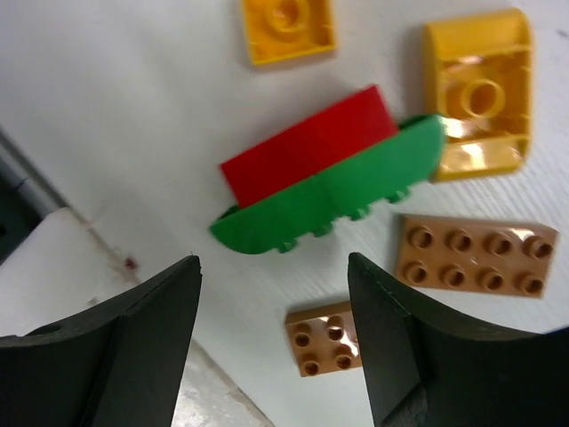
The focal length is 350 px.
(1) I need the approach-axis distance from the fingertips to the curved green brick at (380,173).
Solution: 1.0 centimeters
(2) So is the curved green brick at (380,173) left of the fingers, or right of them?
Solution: right
